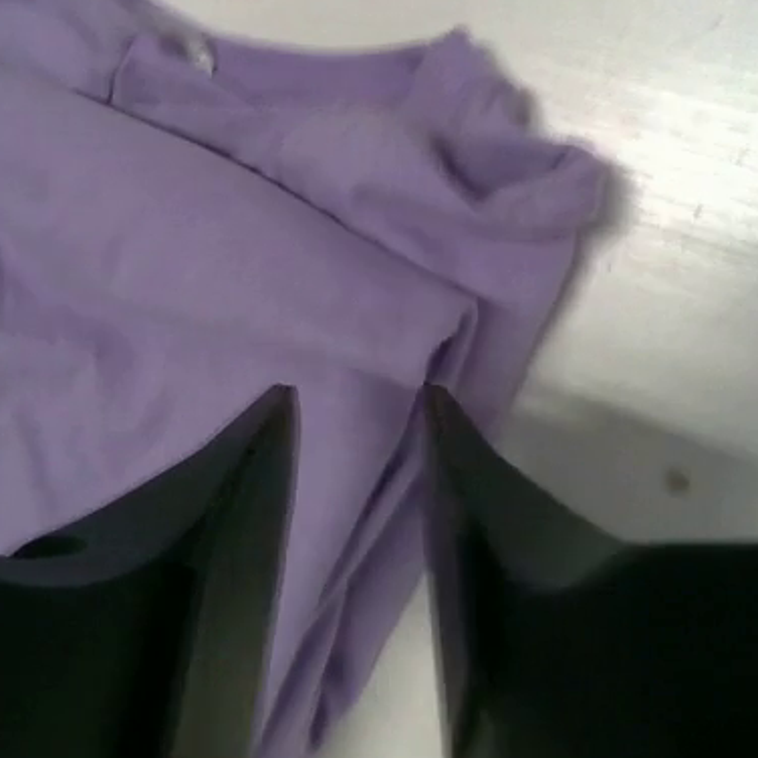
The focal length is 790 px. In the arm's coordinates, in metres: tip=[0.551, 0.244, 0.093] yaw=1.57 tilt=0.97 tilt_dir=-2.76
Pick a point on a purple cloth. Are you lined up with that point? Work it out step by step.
Purple cloth: pixel (130, 218)
Where the gripper would land, going straight down: (472, 380)
Offset right in the picture ~ -0.089 m
Offset up in the picture ~ 0.041 m
Picture right, in the arm's axes = (cos(yaw), sin(yaw)) = (cos(1.57), sin(1.57)) = (0.001, 1.000)
Picture up, in the arm's axes = (-sin(yaw), cos(yaw)) = (-1.000, 0.001)
Move = offset right * picture right + offset up * picture up = -0.089 * (0.001, 1.000) + 0.041 * (-1.000, 0.001) = (-0.041, -0.089) m
New position = tip + move = (0.551, 0.244) + (-0.041, -0.089) = (0.510, 0.155) m
Distance to move = sqrt((-0.041)**2 + (-0.089)**2) = 0.098 m
Lined up (within 0.02 m)? 0.098 >= 0.02, so no
